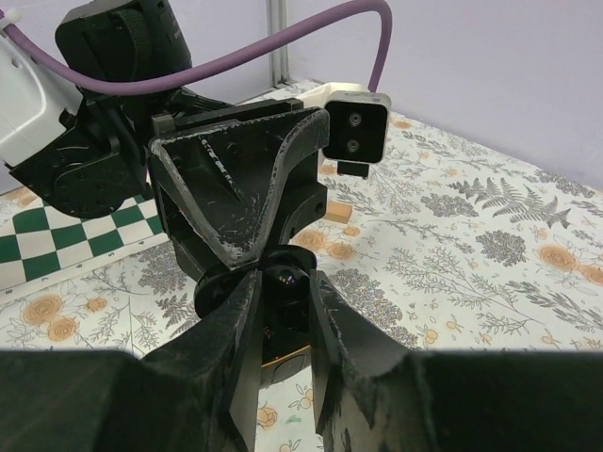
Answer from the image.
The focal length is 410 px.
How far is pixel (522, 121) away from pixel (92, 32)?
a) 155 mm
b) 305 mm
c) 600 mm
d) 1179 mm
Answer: c
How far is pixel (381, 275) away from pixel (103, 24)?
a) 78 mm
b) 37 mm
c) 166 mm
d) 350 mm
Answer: d
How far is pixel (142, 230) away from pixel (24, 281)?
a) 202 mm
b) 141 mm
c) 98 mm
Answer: b
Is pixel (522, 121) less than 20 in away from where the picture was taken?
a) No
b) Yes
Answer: a
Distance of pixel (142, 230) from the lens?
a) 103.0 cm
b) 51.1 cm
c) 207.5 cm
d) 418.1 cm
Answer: b
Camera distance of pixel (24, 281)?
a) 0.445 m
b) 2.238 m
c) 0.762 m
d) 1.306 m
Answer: a
